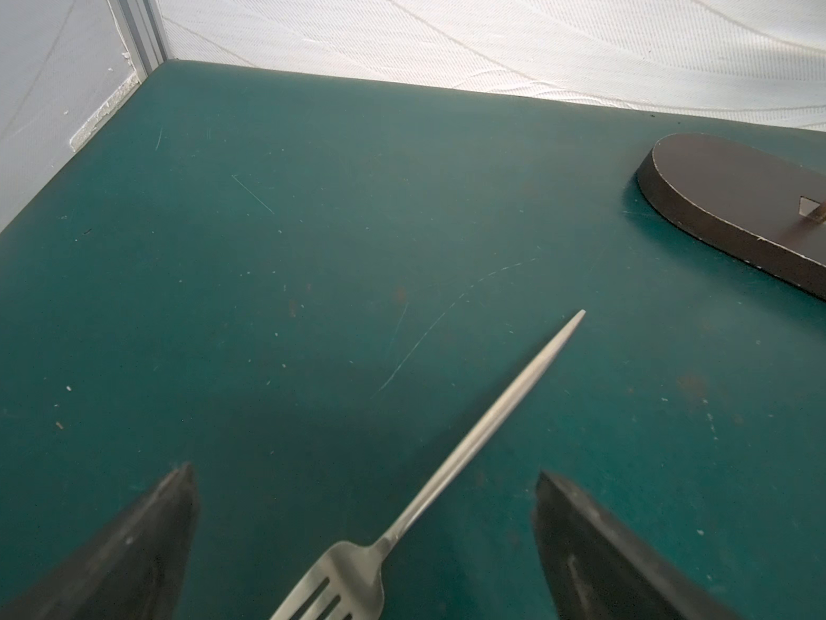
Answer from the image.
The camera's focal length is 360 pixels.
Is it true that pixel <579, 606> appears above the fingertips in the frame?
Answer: No
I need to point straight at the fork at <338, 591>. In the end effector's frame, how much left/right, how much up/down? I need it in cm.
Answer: Left 1.1 centimeters / down 6.0 centimeters
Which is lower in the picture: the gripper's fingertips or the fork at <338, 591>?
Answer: The fork at <338, 591>
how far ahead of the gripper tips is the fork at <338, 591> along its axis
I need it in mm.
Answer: Approx. 7 millimeters
